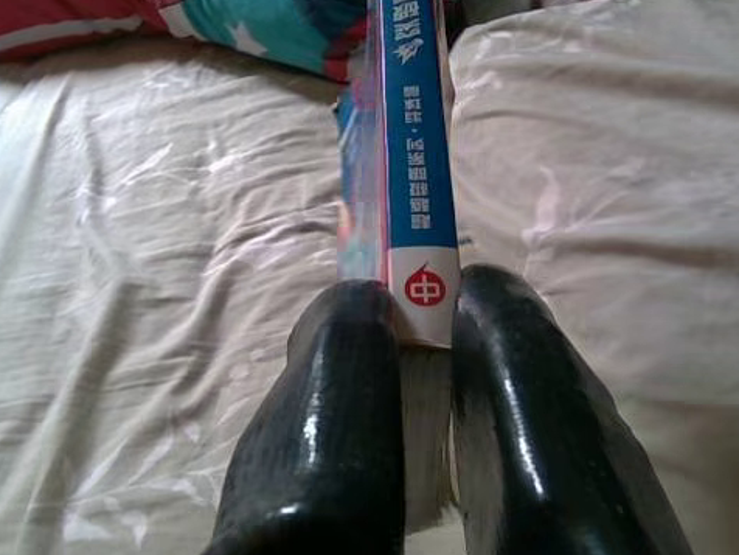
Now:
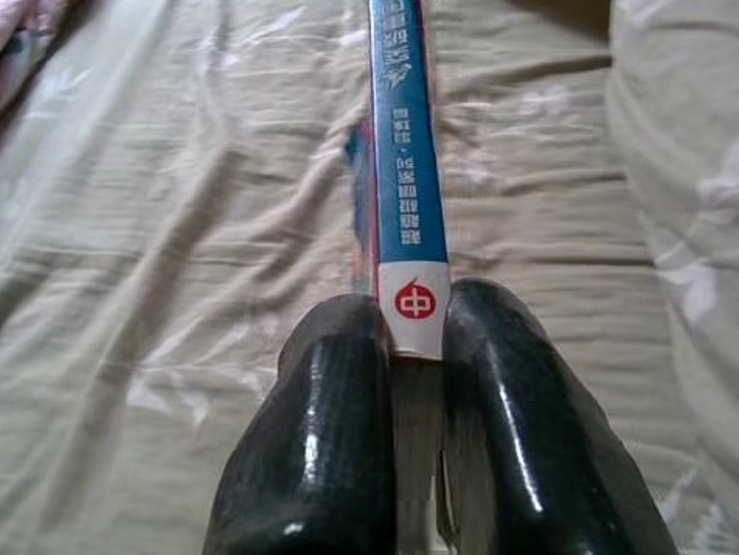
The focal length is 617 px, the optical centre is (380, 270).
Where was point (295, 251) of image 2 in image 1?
[204, 361]
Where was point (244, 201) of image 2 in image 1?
[147, 326]
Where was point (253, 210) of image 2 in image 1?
[158, 332]
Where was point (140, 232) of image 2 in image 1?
[47, 375]
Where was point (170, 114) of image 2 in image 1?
[57, 261]
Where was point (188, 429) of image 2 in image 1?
[131, 548]
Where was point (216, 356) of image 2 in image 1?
[146, 473]
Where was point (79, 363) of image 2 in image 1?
[6, 514]
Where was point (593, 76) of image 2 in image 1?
hidden
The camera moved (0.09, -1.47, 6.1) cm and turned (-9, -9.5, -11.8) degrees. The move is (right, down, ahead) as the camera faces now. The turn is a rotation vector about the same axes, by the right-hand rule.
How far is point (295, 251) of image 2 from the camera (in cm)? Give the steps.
Same point in image 1: (204, 361)
Lens distortion: small
Corrected for the turn = (204, 361) rotated by (9, 9.5, 11.8) degrees = (306, 236)
Shift in y = 236 - 251 = -15 px
Pixels from centre = 236 - 270 = -34 px
Depth = (focal length · move down - pixels from centre · move ahead) / shift = (617 · (-1.47) - (-34) · 6.1) / (-15) = (-906.99 - (-207.4)) / (-15) = -699.59 / (-15) = 46.6 cm
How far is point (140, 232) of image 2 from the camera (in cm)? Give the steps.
Same point in image 1: (47, 375)
Lens distortion: small
Corrected for the turn = (47, 375) rotated by (9, 9.5, 11.8) degrees = (167, 219)
Shift in x = 167 - 140 = 27 px
Pixels from centre = 167 - 380 = -213 px
Depth = (focal length · move right - pixels from centre · move ahead) / shift = (617 · 0.09 - (-213) · 6.1) / 27 = (55.53 - (-1299.3)) / 27 = 1354.83 / 27 = 50.2 cm
